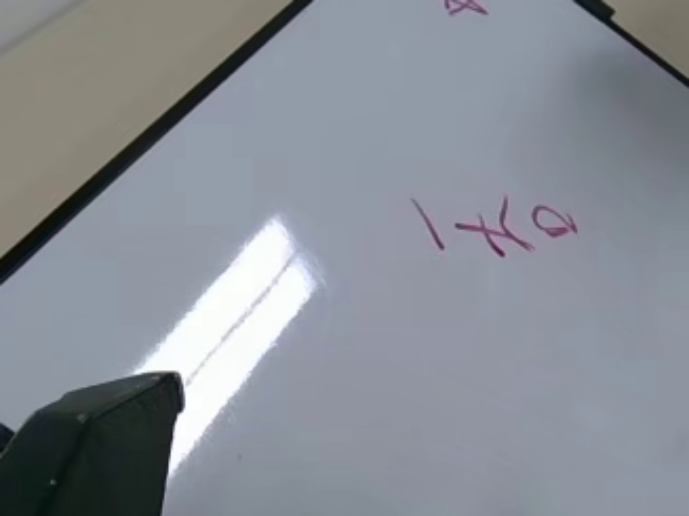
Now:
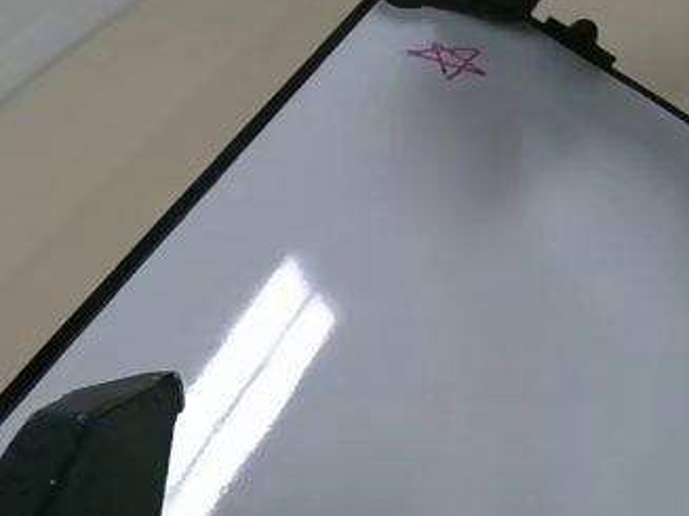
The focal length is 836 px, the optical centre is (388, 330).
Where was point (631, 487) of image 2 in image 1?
[599, 406]
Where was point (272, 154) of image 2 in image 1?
[275, 68]
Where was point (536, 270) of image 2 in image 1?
[522, 200]
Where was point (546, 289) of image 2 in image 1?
[531, 218]
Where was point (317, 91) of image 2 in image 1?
[321, 15]
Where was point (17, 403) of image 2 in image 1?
[17, 269]
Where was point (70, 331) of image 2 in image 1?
[71, 209]
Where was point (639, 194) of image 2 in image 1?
[627, 141]
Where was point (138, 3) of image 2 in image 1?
out of view
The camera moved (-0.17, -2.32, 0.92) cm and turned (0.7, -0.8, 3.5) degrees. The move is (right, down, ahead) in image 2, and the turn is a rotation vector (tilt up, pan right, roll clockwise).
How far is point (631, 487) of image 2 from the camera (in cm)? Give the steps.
In image 1: (599, 406)
Lens distortion: small
Without the rotation = (599, 406) rotated by (-0.7, 0.8, -3.5) degrees = (616, 403)
Parallax in y = 403 - 487 = -84 px
Pixels from centre = 403 - 330 = 73 px
Depth = (focal length * move down - pixels from centre * move ahead) / parallax = (836 * (-2.32) - 73 * 0.92) / (-84) = (-1939.52 - 67.16) / (-84) = -2006.68 / (-84) = 23.9 cm
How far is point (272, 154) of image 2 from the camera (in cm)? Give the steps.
In image 1: (275, 68)
Lens distortion: small
Without the rotation = (275, 68) rotated by (-0.7, 0.8, -3.5) degrees = (272, 87)
Parallax in y = 87 - 154 = -67 px
Pixels from centre = 87 - 330 = -243 px
Depth = (focal length * move down - pixels from centre * move ahead) / parallax = (836 * (-2.32) - (-243) * 0.92) / (-67) = (-1939.52 - (-223.56)) / (-67) = -1715.96 / (-67) = 25.6 cm
